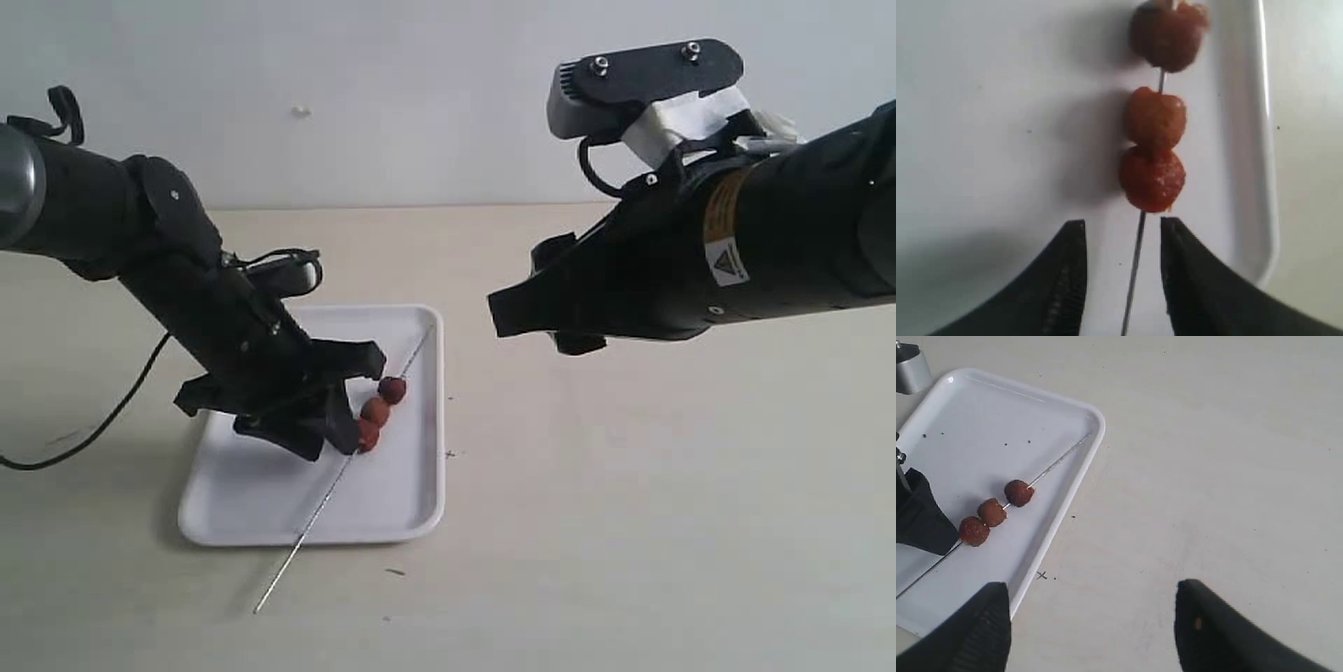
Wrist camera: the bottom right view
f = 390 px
Prompt: What lateral correction lines the TCP up with the tray at x=972, y=409? A rough figure will do. Write numbers in words.
Response: Twelve centimetres to the left.

Prompt: Which is in closer range of the fingertips, the small dark cross at x=1043, y=575 or the skewer at x=1048, y=469?
Response: The small dark cross.

Prompt: Determine how far the end effector tips are from the dates at x=992, y=513. A rough figure will do. Write numbers in words.
Response: Twenty-four centimetres.

Prompt: As the gripper's camera sees it, which way, up or down, to aim at the tray at x=972, y=409?
Response: Up.

Prompt: Report the depth value at the tray at x=972, y=409. A rough figure will do. Write numbers in words.
Response: Forty-two centimetres.

